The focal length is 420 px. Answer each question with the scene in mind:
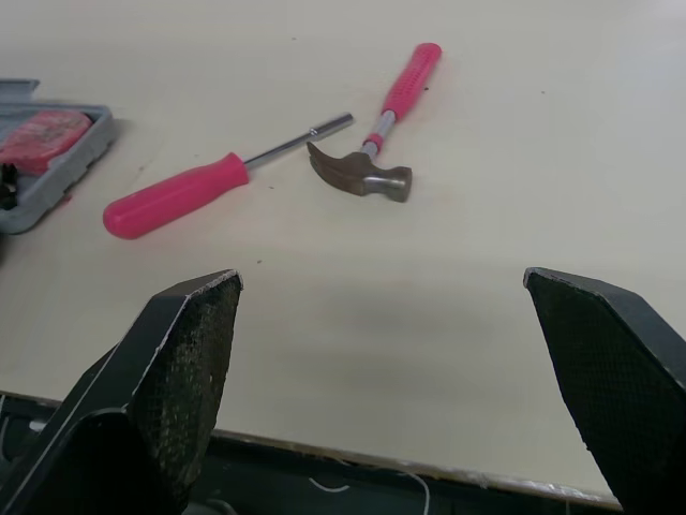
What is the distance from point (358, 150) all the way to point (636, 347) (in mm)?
225

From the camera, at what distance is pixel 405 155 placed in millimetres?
262

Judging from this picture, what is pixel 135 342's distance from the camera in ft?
0.207

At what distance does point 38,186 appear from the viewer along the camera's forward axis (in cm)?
25.1

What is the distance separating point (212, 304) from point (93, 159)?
26.5cm

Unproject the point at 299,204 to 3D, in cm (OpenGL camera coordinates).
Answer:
(-2.5, 3.1, -24.3)

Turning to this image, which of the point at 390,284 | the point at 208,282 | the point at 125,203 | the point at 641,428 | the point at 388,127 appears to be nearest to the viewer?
the point at 641,428

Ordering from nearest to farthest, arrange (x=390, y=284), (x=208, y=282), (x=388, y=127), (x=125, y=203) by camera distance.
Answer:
(x=208, y=282)
(x=390, y=284)
(x=125, y=203)
(x=388, y=127)

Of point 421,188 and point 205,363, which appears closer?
point 205,363

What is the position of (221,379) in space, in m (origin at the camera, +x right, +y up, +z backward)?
(-0.024, -0.025, -0.085)

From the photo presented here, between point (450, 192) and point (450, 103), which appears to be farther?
point (450, 103)

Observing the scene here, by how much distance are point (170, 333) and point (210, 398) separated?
0.019m

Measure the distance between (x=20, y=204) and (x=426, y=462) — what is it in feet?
0.857

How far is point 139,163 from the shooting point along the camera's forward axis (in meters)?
0.285

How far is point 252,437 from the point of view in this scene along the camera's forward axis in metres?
0.159

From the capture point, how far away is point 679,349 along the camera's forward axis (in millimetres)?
62

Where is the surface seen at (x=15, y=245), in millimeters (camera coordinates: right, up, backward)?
(-191, 7, -243)

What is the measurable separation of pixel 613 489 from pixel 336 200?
0.637 ft

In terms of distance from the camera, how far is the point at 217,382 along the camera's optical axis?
0.268 ft

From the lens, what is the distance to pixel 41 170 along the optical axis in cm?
27.5

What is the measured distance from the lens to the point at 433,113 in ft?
0.946

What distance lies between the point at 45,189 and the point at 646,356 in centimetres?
30.4

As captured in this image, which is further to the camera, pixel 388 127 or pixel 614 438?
pixel 388 127
